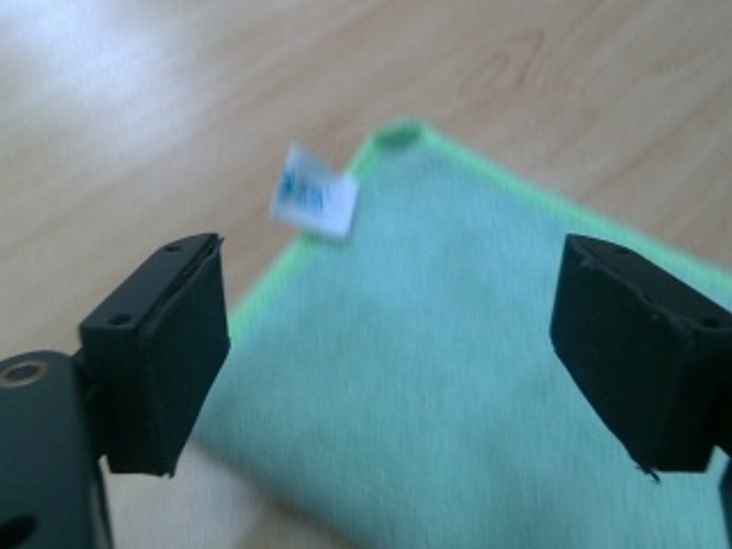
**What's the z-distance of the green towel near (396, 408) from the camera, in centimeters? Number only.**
14.1

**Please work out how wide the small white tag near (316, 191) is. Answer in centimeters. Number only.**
2.8

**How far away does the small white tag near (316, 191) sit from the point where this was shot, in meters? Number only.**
0.178

